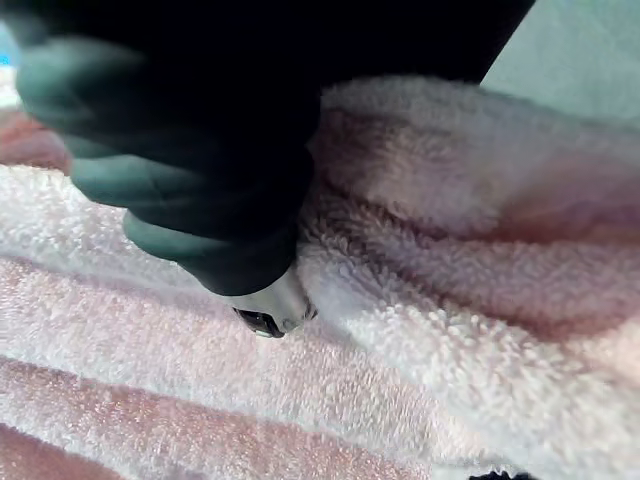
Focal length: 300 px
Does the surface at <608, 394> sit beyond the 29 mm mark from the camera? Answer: Yep.
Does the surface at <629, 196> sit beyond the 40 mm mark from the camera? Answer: Yep.
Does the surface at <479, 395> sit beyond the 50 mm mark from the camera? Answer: Yep.
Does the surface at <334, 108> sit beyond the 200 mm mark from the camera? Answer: Nope.
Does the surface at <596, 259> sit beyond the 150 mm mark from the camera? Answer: Nope.
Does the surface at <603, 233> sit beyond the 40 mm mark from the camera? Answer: Yep.
